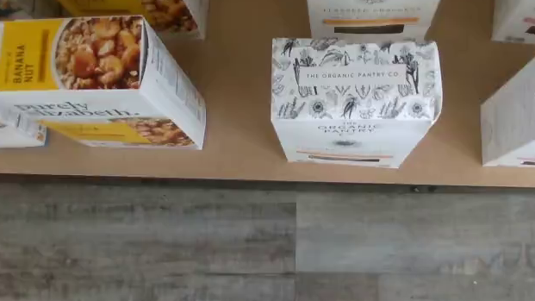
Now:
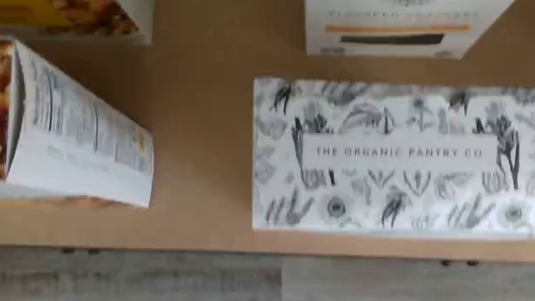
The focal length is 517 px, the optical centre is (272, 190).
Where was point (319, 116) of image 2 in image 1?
[308, 57]
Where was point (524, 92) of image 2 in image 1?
[421, 40]
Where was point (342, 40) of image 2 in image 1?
[335, 31]
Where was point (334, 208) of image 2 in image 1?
[317, 107]
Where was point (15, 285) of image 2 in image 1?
[103, 215]
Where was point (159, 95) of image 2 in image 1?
[210, 72]
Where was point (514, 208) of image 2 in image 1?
[417, 104]
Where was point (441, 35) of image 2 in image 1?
[402, 26]
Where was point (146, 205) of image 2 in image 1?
[200, 147]
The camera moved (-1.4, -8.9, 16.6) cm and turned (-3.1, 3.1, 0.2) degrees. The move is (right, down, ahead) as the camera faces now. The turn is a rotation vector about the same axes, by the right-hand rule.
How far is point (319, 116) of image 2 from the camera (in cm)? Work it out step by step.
Same point in image 1: (308, 57)
Lens distortion: small
Without the rotation = (308, 57) rotated by (3.1, -3.1, -0.2) degrees = (280, 27)
Disparity in y = 27 - 116 = -89 px
Pixels from centre = 27 - 190 = -163 px
Depth = (focal length * move down - pixels from centre * move ahead) / disparity = (517 * (-8.9) - (-163) * 16.6) / (-89) = (-4601.3 - (-2705.8)) / (-89) = -1895.5 / (-89) = 21.3 cm
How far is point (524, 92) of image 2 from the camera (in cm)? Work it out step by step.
Same point in image 1: (421, 40)
Lens distortion: small
Without the rotation = (421, 40) rotated by (3.1, -3.1, -0.2) degrees = (393, 11)
Disparity in x = 393 - 524 = -131 px
Pixels from centre = 393 - 272 = 121 px
Depth = (focal length * move right - pixels from centre * move ahead) / disparity = (517 * (-1.4) - 121 * 16.6) / (-131) = (-723.8 - 2008.6) / (-131) = -2732.4 / (-131) = 20.9 cm
